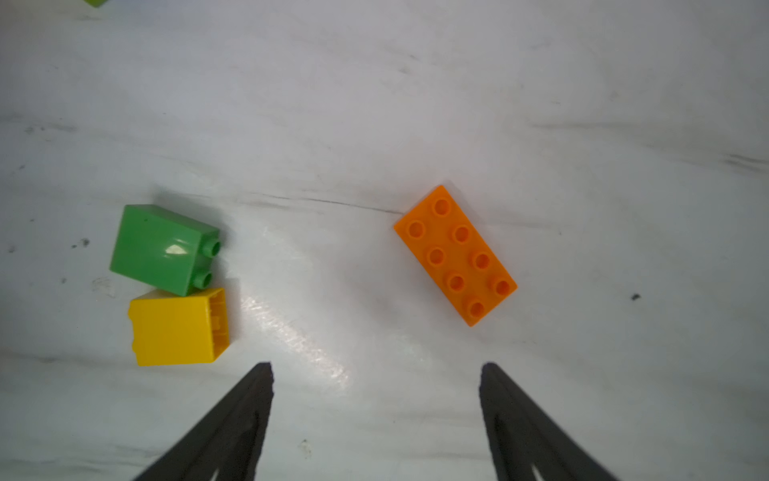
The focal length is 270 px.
Is there more horizontal room between the green brick at 166,246 and the right edge of the photo than between it and the left edge?
Answer: yes
If the orange brick at 436,231 is towed to the left on screen, is it being pulled toward the green brick at 166,246?
Answer: yes
Seen from the camera, does reaching the orange brick at 436,231 from its left put the hand between the yellow brick at 180,326 and the orange brick at 436,231?
Answer: yes
If you convert top-origin pixel y to y-up coordinates using y' = height - y, which has the smaller y', the orange brick at 436,231 or the yellow brick at 180,326?
Answer: the yellow brick
